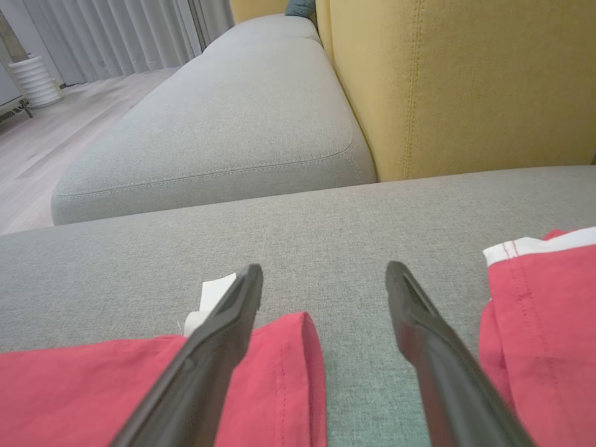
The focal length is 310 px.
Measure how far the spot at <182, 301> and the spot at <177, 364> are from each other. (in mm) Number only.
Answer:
154
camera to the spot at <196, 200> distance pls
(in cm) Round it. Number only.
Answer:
50
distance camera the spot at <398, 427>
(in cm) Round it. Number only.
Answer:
13
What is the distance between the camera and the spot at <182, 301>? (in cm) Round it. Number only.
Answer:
21
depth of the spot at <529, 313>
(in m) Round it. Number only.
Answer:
0.14
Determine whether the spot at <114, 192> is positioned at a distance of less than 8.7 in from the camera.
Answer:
No.
